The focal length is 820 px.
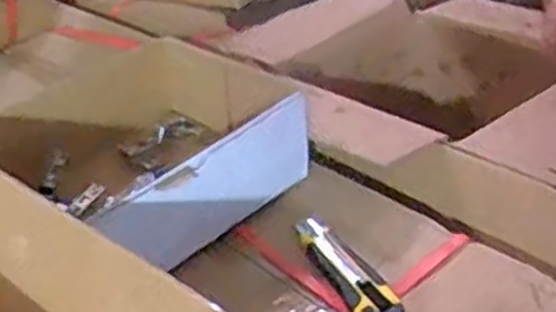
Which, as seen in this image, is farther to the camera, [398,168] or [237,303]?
[398,168]

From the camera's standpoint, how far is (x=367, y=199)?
786mm

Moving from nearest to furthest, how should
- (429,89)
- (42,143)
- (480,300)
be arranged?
(480,300)
(42,143)
(429,89)

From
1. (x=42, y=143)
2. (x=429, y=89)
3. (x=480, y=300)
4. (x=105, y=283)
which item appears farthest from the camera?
(x=429, y=89)

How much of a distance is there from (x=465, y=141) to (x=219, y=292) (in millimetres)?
288

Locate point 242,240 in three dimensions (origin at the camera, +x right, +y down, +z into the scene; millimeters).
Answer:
(-33, 77, 754)

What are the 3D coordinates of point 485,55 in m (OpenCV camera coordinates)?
(0.270, -0.131, 1.093)

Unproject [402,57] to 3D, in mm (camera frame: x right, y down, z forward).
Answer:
(176, -140, 1181)

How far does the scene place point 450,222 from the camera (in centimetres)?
80.3

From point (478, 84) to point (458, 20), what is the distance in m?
0.094

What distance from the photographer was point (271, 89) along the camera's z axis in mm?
840

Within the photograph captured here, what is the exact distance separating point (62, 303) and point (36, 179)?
0.240m

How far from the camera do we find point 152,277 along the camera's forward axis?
520 mm

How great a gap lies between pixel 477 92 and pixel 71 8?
648 mm

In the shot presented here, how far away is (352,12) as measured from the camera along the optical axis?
48.15 inches

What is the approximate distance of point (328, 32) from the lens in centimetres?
126.5

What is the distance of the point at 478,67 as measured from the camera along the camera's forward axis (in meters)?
1.107

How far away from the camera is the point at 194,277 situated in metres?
0.731

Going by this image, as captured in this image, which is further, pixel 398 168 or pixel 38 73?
pixel 38 73

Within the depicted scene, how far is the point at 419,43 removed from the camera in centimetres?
114.7

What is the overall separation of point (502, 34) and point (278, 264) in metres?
0.513

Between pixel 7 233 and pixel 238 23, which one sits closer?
pixel 7 233

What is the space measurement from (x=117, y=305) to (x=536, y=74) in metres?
0.706
